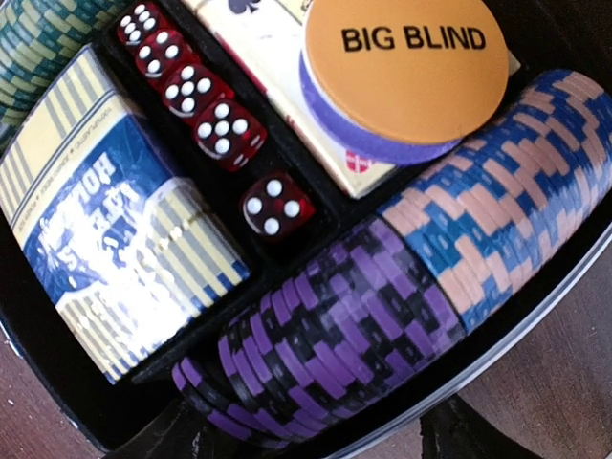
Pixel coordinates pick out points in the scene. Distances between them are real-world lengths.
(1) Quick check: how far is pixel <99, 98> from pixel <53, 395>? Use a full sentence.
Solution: A straight line from pixel <99, 98> to pixel <53, 395> would be 9.5 cm long.
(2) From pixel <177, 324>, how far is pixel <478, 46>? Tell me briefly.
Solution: The 3D distance between pixel <177, 324> and pixel <478, 46> comes to 10.4 cm.
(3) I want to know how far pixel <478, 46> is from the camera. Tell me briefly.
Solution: The distance between the lens and pixel <478, 46> is 6.0 cm.
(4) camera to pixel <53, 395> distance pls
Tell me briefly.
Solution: The depth of pixel <53, 395> is 7.2 cm.
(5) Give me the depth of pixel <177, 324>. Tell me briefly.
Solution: The camera sees pixel <177, 324> at a depth of 8.1 cm.
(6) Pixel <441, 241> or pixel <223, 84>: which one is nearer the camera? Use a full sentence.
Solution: The nearer to the camera, of pixel <441, 241> and pixel <223, 84>, is pixel <441, 241>.
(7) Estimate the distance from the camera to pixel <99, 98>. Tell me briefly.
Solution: Pixel <99, 98> appears at a camera distance of 7.6 cm.
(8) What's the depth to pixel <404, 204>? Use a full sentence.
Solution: From where the picture was taken, pixel <404, 204> is about 6.8 cm away.
